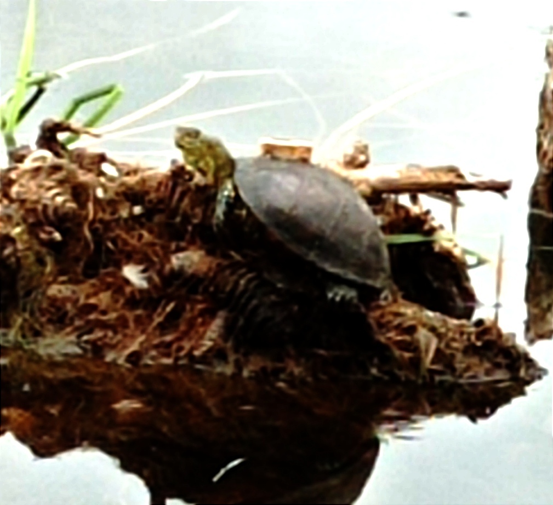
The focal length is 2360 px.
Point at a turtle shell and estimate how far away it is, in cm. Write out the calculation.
Pixel: (316, 217)
Endpoints: (237, 160), (389, 271)
Span in pixels = sqrt((389 - 237)**2 + (271 - 160)**2) = 188 px
Real span ~ 16.0 cm
Distance = focal length * real span / span in pixels = 2360 * 16.0 / 188 = 200.9 cm
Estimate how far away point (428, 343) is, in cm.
200.7
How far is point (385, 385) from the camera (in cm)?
197.9
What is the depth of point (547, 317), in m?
2.15
